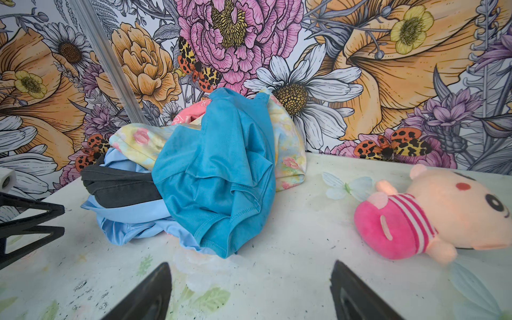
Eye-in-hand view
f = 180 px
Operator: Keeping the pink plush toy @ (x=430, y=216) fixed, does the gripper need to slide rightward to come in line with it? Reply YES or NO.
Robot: YES
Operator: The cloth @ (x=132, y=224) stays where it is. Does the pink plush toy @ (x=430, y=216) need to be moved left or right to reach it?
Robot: left
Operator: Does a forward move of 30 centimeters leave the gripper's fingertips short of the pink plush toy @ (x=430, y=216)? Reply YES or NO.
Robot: NO
